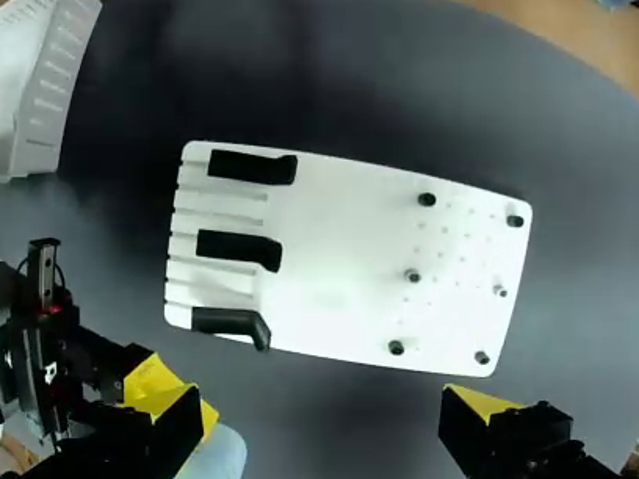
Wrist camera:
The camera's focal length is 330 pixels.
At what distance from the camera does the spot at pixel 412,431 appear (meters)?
Roughly 0.265 meters.
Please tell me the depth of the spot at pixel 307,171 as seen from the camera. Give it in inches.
It's roughly 9.9 inches from the lens.
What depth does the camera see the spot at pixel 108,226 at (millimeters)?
Looks like 270 millimeters.
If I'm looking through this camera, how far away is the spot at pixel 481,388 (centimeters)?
Around 25.9 centimeters.
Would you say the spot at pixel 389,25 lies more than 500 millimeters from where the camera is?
No.
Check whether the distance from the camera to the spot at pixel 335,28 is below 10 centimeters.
No.
